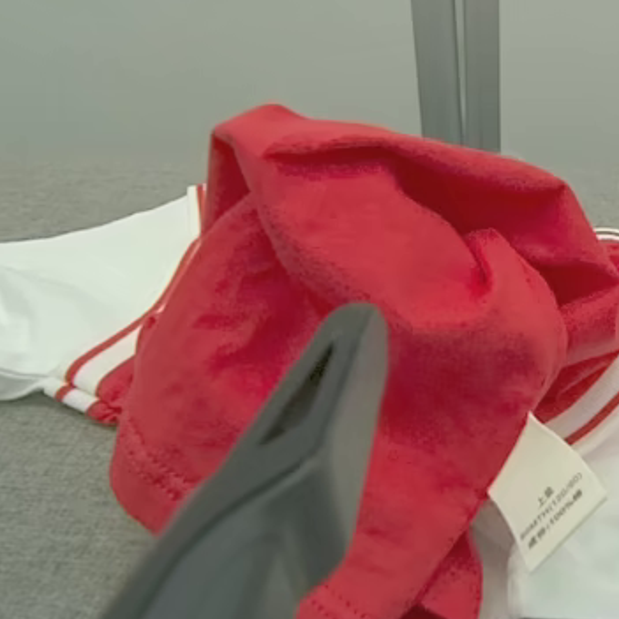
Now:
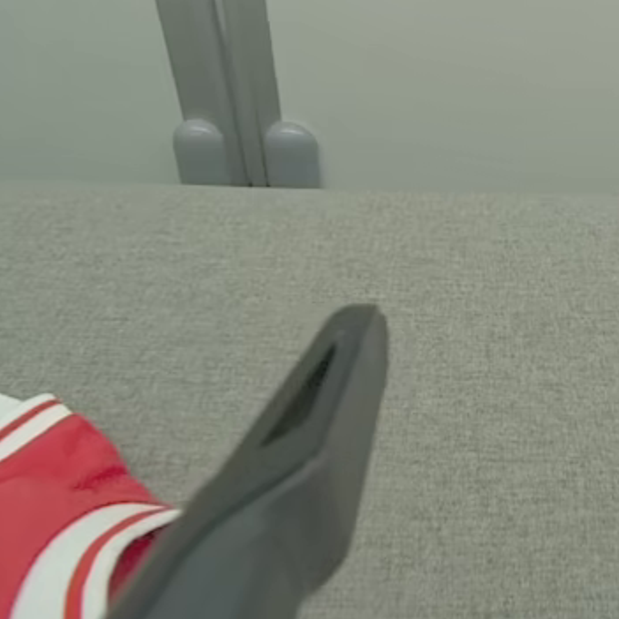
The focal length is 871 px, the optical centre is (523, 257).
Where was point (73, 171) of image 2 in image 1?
hidden
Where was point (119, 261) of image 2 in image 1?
hidden
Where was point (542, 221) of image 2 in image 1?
out of view
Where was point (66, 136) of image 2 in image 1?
hidden
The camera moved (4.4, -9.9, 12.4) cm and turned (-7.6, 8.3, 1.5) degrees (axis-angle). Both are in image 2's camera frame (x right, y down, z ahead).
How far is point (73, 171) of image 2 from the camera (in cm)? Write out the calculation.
In image 1: hidden, so can't triangulate
Depth by eye ≈ 69.6 cm
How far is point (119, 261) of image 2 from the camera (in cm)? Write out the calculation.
In image 1: hidden, so can't triangulate
Depth by eye ≈ 33.4 cm
